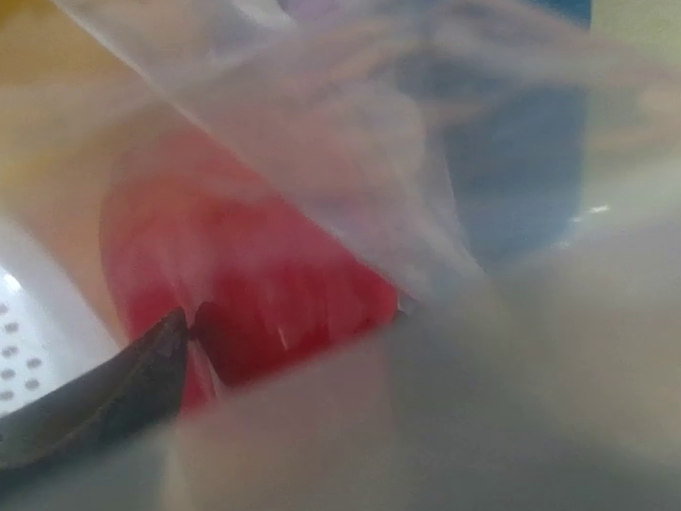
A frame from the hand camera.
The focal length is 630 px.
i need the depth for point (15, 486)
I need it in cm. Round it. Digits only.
5
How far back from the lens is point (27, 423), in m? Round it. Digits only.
0.08
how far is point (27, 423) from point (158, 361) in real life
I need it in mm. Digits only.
34
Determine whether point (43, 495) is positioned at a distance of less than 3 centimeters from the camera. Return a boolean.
False
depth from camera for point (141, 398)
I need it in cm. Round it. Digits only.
10
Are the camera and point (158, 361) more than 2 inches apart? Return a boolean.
True
